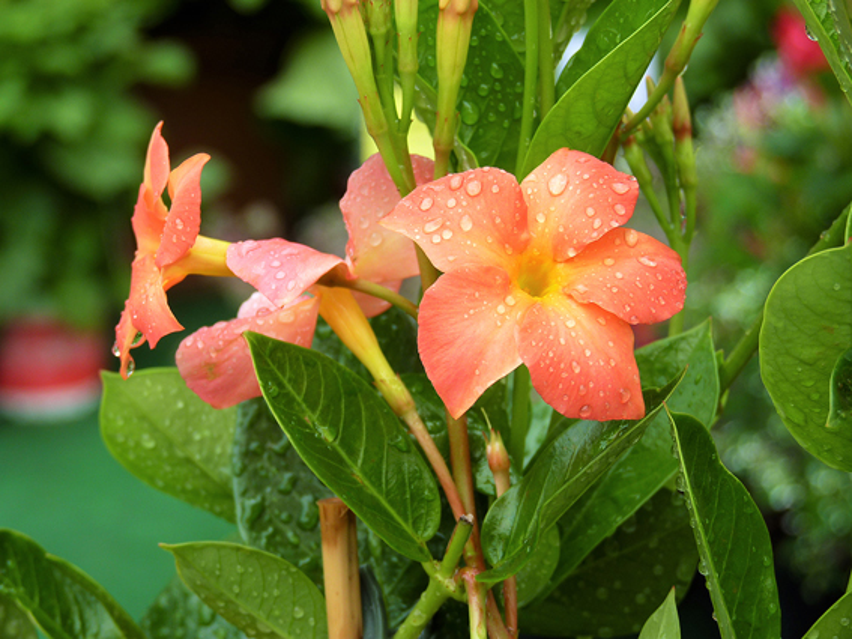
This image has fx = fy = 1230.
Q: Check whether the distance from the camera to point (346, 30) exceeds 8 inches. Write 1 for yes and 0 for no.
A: 1
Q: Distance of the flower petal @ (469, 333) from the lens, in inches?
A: Close to 10.6 inches.
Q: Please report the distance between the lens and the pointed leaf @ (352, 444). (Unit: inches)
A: It's roughly 11.6 inches from the lens.
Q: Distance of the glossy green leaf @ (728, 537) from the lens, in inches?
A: The camera is 11.7 inches from the glossy green leaf @ (728, 537).
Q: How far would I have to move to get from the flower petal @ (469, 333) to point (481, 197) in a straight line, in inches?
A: About 1.2 inches, straight-line.
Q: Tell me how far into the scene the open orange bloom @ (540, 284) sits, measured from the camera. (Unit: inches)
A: That's 11.6 inches.
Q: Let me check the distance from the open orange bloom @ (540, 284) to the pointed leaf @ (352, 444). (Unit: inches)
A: Around 2.3 inches.
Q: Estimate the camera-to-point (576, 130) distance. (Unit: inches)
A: Looks like 11.6 inches.
